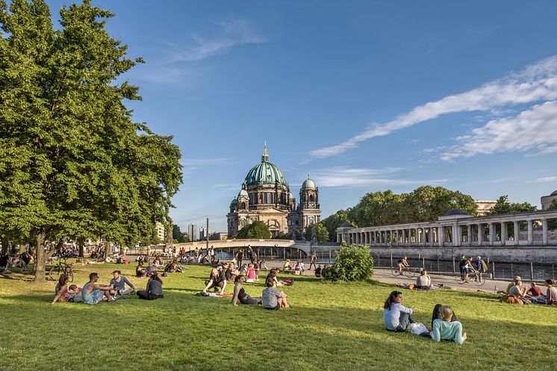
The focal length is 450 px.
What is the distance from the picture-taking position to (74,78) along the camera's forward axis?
70.5 feet

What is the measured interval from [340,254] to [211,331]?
50.9 feet

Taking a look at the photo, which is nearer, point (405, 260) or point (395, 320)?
point (395, 320)

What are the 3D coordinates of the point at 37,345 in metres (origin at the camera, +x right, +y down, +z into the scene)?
(-5.23, 3.47, 9.74)

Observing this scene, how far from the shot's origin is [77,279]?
25453mm

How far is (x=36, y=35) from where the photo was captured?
70.2 ft

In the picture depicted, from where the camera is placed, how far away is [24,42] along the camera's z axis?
20.5 metres

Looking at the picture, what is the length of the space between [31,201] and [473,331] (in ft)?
59.2

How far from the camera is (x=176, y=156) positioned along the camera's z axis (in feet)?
96.9

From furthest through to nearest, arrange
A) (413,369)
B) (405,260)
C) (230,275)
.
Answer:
(405,260)
(230,275)
(413,369)

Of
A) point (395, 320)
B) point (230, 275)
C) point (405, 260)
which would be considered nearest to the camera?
point (395, 320)

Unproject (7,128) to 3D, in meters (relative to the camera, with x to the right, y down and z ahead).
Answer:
(-12.11, -2.53, 20.03)

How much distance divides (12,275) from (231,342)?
20922mm

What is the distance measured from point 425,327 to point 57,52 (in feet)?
64.4

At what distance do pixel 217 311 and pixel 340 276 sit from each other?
12.0m

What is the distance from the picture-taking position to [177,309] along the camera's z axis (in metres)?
14.7

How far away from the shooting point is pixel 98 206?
23438 millimetres

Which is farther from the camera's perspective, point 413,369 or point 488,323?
point 488,323

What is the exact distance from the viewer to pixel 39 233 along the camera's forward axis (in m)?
22.6

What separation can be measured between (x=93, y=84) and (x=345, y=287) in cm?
1675

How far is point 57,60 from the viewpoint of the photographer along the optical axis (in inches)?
820

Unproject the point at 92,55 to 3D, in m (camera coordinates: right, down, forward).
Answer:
(-9.49, -6.65, 22.97)

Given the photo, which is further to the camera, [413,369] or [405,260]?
[405,260]
